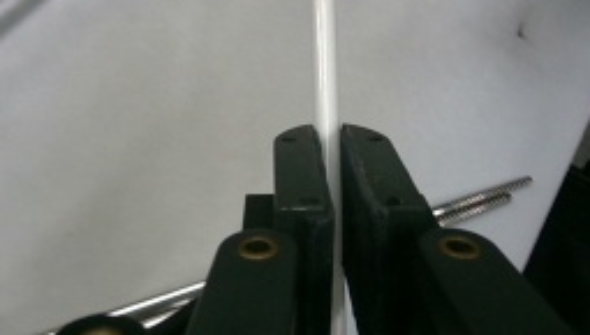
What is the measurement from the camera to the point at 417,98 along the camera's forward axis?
0.216 m

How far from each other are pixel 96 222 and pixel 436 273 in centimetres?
14.3

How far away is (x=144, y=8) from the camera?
20.9 cm

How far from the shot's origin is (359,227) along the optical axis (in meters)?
0.085

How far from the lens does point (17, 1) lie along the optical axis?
0.201 metres

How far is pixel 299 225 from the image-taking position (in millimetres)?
77

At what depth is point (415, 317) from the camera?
75 millimetres

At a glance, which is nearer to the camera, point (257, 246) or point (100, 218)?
point (257, 246)

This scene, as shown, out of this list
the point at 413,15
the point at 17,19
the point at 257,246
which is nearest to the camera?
the point at 257,246

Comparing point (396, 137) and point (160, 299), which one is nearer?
point (160, 299)

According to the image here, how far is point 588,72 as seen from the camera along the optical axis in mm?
236

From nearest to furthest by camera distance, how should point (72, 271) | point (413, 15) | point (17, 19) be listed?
point (72, 271) → point (17, 19) → point (413, 15)

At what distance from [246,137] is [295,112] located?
2.3 cm

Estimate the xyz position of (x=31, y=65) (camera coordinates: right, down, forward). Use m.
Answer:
(-0.104, -0.040, 0.193)

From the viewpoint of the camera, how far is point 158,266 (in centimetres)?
17.6

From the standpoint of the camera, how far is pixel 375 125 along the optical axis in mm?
208

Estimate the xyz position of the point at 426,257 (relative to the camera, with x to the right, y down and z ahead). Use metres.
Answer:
(0.018, 0.012, 0.068)

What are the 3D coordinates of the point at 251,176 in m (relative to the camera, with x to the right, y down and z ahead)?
(-0.017, 0.003, 0.192)

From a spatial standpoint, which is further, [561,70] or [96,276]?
[561,70]

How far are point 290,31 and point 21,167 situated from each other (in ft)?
0.393

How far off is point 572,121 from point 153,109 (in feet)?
0.598

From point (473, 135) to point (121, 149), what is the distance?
0.144 metres

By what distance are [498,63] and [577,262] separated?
0.396 feet
